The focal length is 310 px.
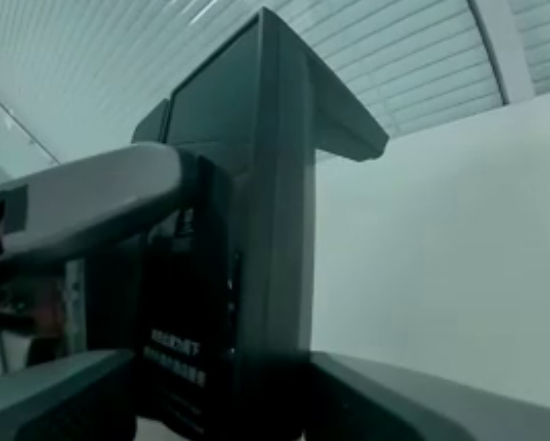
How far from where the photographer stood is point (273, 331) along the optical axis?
0.334 ft

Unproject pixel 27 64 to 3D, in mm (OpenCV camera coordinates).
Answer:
(-576, -373, 544)

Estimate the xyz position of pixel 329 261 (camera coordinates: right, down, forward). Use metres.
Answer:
(0.059, 0.044, 0.337)

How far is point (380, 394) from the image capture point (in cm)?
7.9

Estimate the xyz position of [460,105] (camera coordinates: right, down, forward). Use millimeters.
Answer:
(246, -146, 369)

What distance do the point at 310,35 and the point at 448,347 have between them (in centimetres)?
37.7

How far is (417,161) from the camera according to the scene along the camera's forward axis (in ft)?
1.17

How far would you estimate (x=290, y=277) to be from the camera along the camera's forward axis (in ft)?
0.35

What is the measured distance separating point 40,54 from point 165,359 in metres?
0.75

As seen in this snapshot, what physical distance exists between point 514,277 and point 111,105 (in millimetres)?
700

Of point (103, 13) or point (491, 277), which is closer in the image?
point (491, 277)

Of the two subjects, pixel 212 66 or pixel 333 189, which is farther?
pixel 333 189

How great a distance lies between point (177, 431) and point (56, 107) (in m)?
0.82

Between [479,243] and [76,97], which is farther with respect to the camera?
[76,97]

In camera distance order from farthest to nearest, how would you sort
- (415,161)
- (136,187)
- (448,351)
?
1. (415,161)
2. (448,351)
3. (136,187)

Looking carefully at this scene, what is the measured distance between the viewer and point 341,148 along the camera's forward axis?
0.533 ft

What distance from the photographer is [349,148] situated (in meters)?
0.16

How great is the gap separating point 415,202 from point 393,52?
19.1 cm

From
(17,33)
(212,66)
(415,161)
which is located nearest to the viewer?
(212,66)

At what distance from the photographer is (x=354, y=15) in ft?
1.10

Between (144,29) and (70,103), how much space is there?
0.33 m

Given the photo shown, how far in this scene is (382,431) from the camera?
7.1cm

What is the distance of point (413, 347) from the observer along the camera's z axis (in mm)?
226
